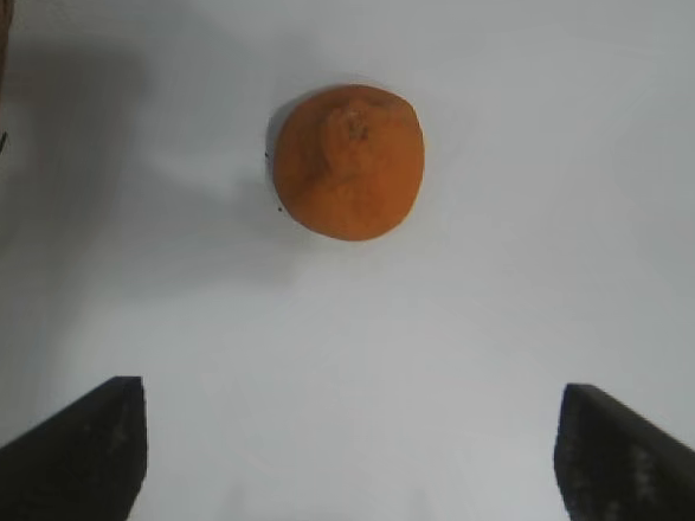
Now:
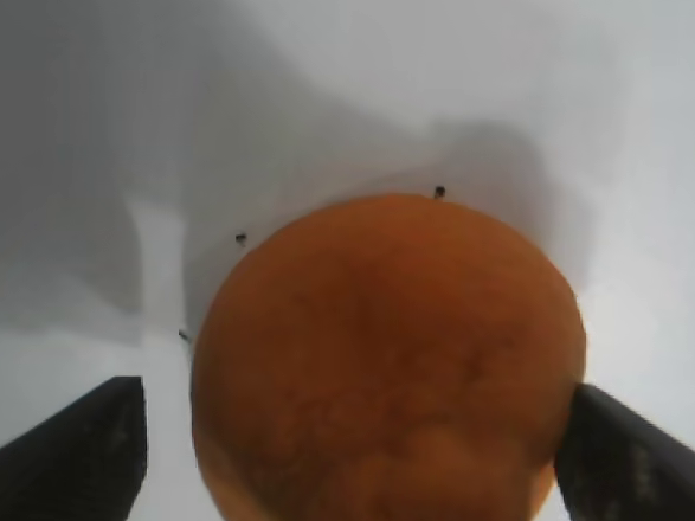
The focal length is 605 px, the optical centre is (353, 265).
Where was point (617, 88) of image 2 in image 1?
[451, 53]
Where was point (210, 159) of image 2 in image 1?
[294, 72]
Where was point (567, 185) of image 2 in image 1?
[435, 87]
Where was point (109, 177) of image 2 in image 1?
[251, 77]
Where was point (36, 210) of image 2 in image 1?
[218, 89]
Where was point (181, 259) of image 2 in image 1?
[276, 111]
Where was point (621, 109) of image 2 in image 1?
[453, 61]
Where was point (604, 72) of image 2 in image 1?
[446, 48]
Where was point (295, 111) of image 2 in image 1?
[330, 56]
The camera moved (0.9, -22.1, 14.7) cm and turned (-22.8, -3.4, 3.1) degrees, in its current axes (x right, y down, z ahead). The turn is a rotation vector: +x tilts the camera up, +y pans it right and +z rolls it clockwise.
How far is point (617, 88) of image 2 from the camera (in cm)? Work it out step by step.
Match in image 1: (451, 53)
Lens distortion: small
Corrected for the turn = (451, 53) rotated by (22.8, 3.4, -3.1) degrees = (498, -296)
Parallax in y = -296 − 88 = -384 px
Pixels from centre = -296 − 265 = -561 px
Depth = (focal length × move down − pixels from centre × move ahead) ÷ parallax = (605 × (-22.1) − (-561) × 14.7) ÷ (-384) = (-13370.5 − (-8246.7)) ÷ (-384) = -5123.8 ÷ (-384) = 13.3 cm
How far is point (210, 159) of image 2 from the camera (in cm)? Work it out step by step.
Match in image 1: (294, 72)
Lens distortion: small
Corrected for the turn = (294, 72) rotated by (22.8, 3.4, -3.1) degrees = (300, -246)
Parallax in y = -246 − 159 = -405 px
Pixels from centre = -246 − 265 = -511 px
Depth = (focal length × move down − pixels from centre × move ahead) ÷ parallax = (605 × (-22.1) − (-511) × 14.7) ÷ (-405) = (-13370.5 − (-7511.7)) ÷ (-405) = -5858.8 ÷ (-405) = 14.5 cm
